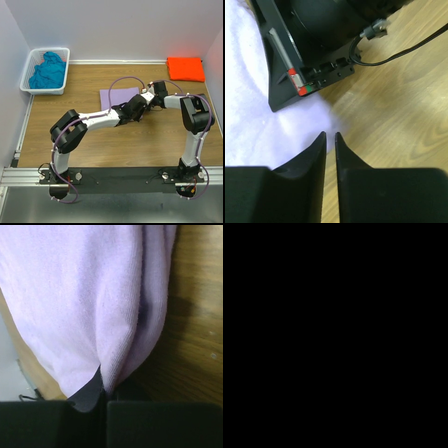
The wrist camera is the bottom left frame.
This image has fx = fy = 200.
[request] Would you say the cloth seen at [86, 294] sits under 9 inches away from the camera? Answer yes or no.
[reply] Yes.
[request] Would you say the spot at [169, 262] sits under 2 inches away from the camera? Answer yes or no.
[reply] No.
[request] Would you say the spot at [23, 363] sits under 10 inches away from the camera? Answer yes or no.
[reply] No.
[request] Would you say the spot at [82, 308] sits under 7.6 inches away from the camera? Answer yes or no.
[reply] Yes.
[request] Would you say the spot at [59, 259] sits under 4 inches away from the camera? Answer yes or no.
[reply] No.
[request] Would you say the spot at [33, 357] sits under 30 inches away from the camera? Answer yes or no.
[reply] Yes.
